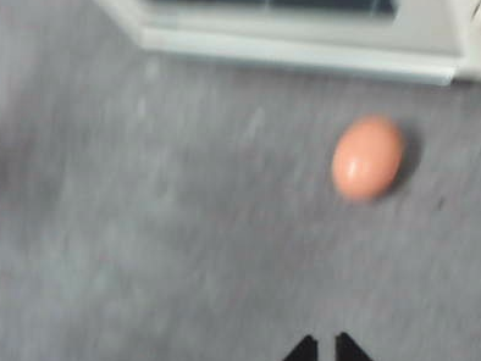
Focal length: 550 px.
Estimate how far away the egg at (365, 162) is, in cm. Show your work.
Actual span ≈ 6.0 cm
Endpoints: (353, 200), (381, 116)
Span in pixels = √((381 - 353)² + (200 - 116)²) = 89 px
Depth = focal length · actual span / span in pixels = 550 · 6.0 / 89 = 37.1 cm
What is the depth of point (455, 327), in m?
0.317
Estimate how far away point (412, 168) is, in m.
0.373
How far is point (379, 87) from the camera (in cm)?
41.4
